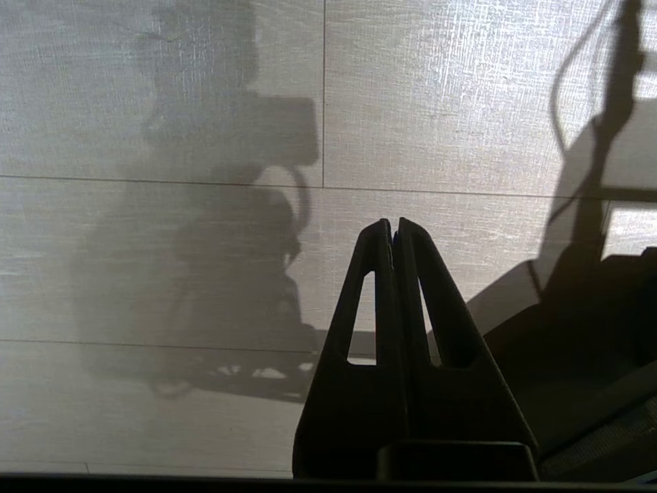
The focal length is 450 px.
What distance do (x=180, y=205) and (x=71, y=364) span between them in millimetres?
262

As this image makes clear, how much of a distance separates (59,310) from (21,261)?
0.066 metres

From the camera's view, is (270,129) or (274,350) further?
(274,350)

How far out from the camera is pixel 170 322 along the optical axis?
51.0cm

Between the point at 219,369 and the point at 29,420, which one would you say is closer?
the point at 219,369

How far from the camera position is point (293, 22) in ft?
1.231

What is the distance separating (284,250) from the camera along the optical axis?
0.461m

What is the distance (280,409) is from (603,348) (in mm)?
385

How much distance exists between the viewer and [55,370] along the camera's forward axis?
554 mm

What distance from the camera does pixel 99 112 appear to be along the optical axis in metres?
0.419

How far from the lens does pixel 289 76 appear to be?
39.3 centimetres

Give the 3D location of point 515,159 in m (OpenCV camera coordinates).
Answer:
(0.176, -0.081, 0.407)

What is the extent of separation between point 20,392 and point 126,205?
31.5 centimetres

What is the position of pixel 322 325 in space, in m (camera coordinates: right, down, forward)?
(-0.005, 0.086, 0.493)

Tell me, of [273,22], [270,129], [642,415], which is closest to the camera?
[642,415]

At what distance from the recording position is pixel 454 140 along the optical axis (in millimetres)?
405

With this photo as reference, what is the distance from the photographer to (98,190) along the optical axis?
45.1cm

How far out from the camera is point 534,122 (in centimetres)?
39.2

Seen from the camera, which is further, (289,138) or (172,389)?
(172,389)

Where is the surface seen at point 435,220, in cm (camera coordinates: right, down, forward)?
(10.7, -2.7, 43.7)

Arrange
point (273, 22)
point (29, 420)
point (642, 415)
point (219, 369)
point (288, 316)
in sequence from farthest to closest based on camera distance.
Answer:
1. point (29, 420)
2. point (219, 369)
3. point (288, 316)
4. point (273, 22)
5. point (642, 415)

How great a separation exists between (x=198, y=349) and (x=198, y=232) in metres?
0.148
